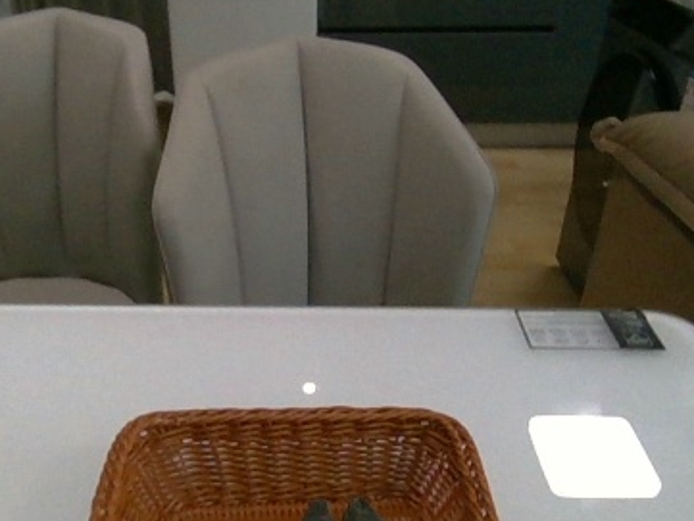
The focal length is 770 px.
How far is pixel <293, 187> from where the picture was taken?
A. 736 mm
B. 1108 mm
B
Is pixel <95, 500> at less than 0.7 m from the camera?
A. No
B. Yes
B
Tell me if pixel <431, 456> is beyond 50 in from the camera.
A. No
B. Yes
A
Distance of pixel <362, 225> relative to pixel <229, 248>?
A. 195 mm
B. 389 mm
A
